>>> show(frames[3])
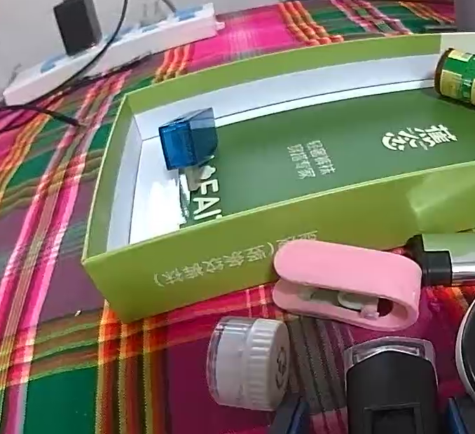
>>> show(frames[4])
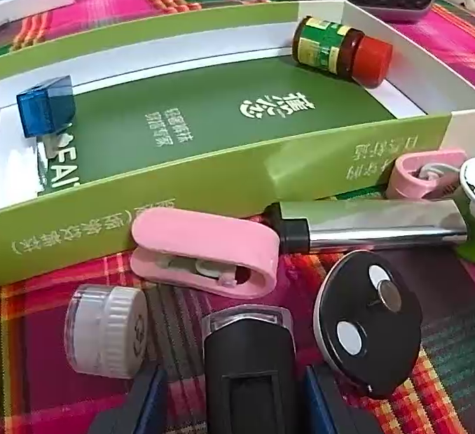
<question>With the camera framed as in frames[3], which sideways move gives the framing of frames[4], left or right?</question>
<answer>right</answer>
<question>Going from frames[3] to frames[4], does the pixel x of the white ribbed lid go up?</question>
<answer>no</answer>
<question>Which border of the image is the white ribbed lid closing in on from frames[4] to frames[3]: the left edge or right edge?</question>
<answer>right edge</answer>
